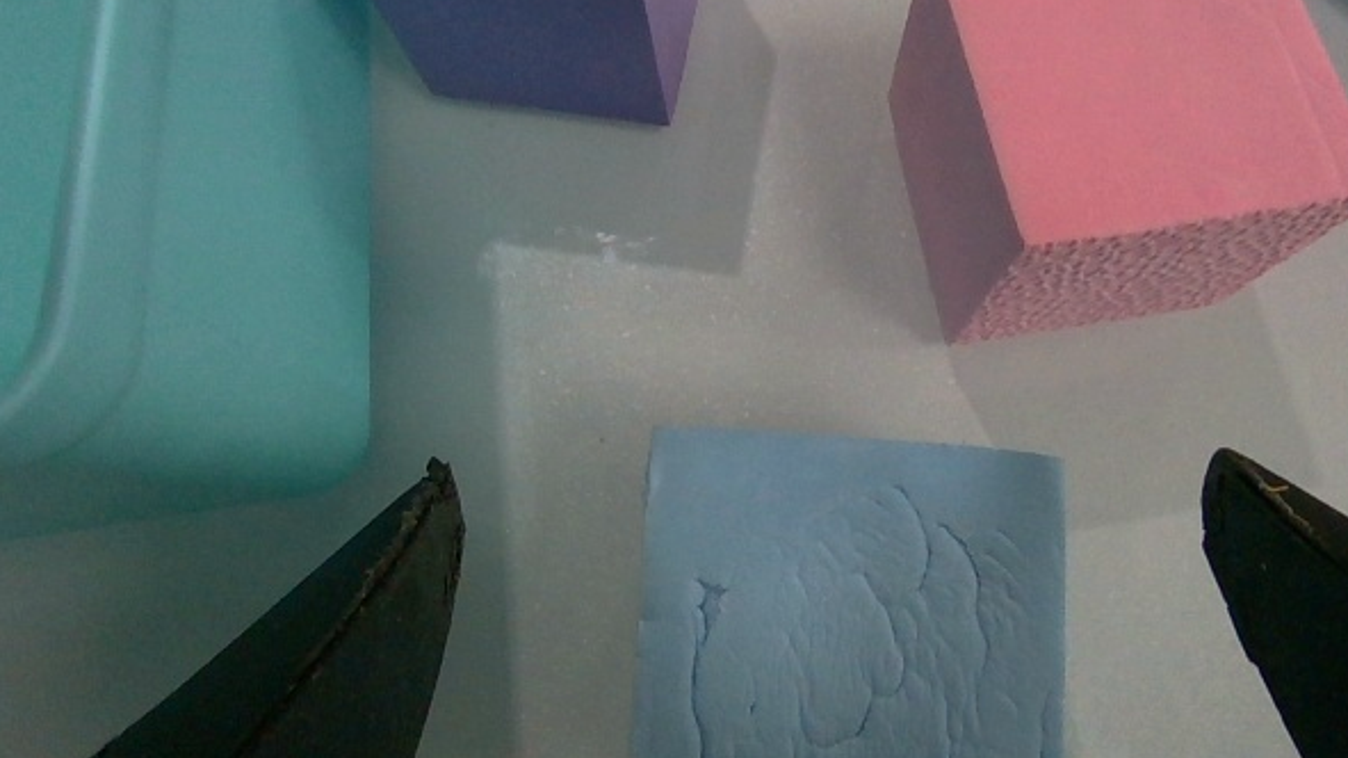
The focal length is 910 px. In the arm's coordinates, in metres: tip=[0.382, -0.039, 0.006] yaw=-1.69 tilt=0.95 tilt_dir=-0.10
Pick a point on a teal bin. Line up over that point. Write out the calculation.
Teal bin: at (185, 71)
Where the gripper would land: (789, 505)
Gap right in the image ≈ -0.086 m
Gap up in the image ≈ 0.054 m
Image right, in the arm's axes = (cos(yaw), sin(yaw)) = (cos(-1.69), sin(-1.69)) = (-0.119, -0.993)
Image up, in the arm's axes = (-sin(yaw), cos(yaw)) = (0.993, -0.119)
Move = gap right * image right + gap up * image up = -0.086 * (-0.119, -0.993) + 0.054 * (0.993, -0.119) = (0.064, 0.079) m
New position = tip + move = (0.382, -0.039) + (0.064, 0.079) = (0.446, 0.040) m
Distance to move = sqrt(0.064^2 + 0.079^2) = 0.102 m
Lined up to begin with (within 0.02 m)? 0.102 >= 0.02, so no
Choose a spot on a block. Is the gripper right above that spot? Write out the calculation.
Block: at (1127, 128)
Where the gripper would land: (789, 505)
Gap right in the image ≈ 0.056 m
Gap up in the image ≈ 0.060 m
Image right, in the arm's axes = (cos(yaw), sin(yaw)) = (cos(-1.69), sin(-1.69)) = (-0.119, -0.993)
Image up, in the arm's axes = (-sin(yaw), cos(yaw)) = (0.993, -0.119)
Move = gap right * image right + gap up * image up = 0.056 * (-0.119, -0.993) + 0.060 * (0.993, -0.119) = (0.053, -0.063) m
New position = tip + move = (0.382, -0.039) + (0.053, -0.063) = (0.435, -0.102) m
Distance to move = sqrt(0.053^2 + (-0.063)^2) = 0.082 m
Lined up (within 0.02 m)? 0.082 >= 0.02, so no
